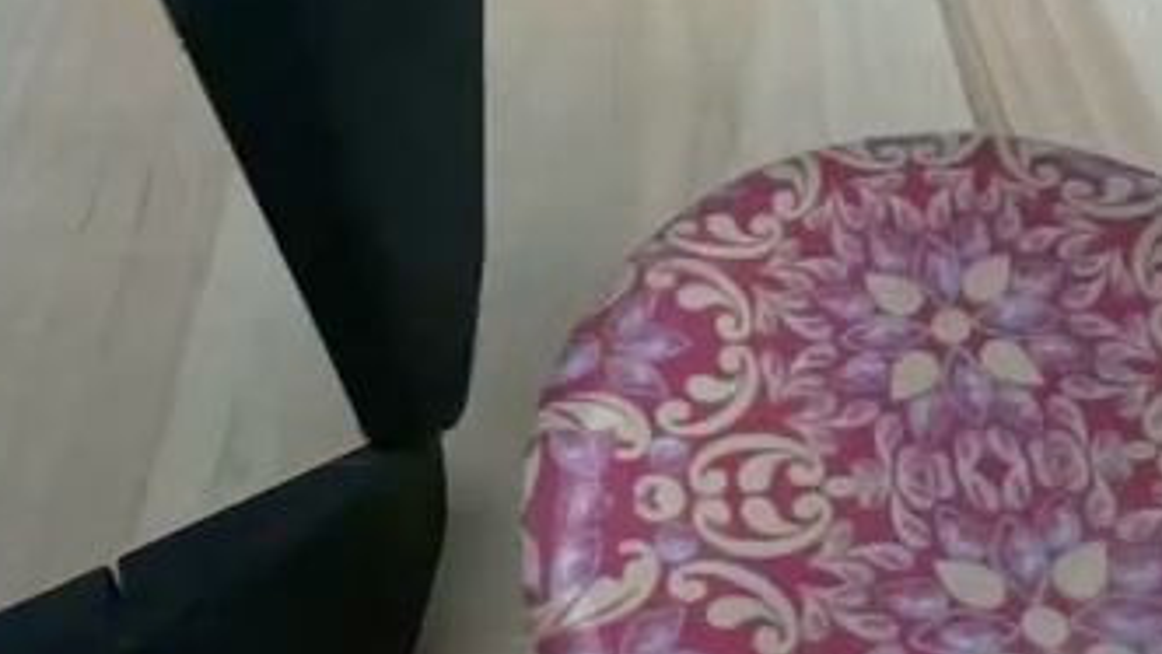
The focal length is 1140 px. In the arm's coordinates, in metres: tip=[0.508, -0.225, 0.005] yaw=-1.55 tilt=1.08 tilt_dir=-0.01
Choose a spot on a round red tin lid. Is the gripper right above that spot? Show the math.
Round red tin lid: at (1016, 522)
Where the gripper would land: (850, 484)
Gap right in the picture ≈ 0.006 m
Gap up in the picture ≈ -0.021 m
Picture right, in the arm's axes = (cos(yaw), sin(yaw)) = (cos(-1.55), sin(-1.55)) = (0.021, -1.000)
Picture up, in the arm's axes = (-sin(yaw), cos(yaw)) = (1.000, 0.021)
Move = gap right · picture right + gap up · picture up = 0.006 · (0.021, -1.000) + (-0.021) · (1.000, 0.021) = (-0.021, -0.006) m
Goal = tip + move = (0.508, -0.225) + (-0.021, -0.006) = (0.487, -0.231) m
Distance to move = √((-0.021)² + (-0.006)²) = 0.022 m
Lined up (within 0.02 m)? 0.022 ≥ 0.02, so no
